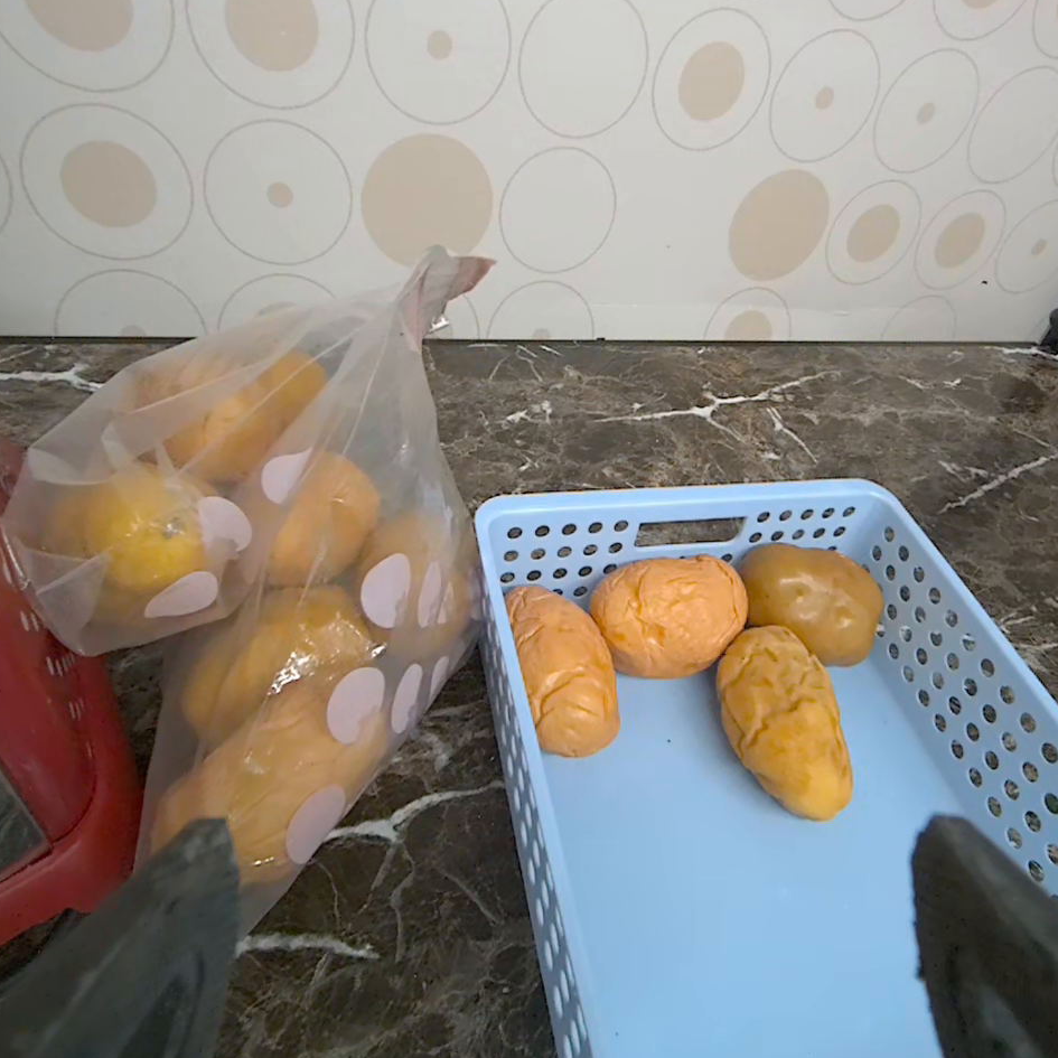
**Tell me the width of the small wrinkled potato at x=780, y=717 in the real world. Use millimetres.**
54 millimetres

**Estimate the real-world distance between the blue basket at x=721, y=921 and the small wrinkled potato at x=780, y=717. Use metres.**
0.086 metres

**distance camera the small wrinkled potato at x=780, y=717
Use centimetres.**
35.9 centimetres

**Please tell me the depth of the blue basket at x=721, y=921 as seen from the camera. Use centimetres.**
32.8 centimetres

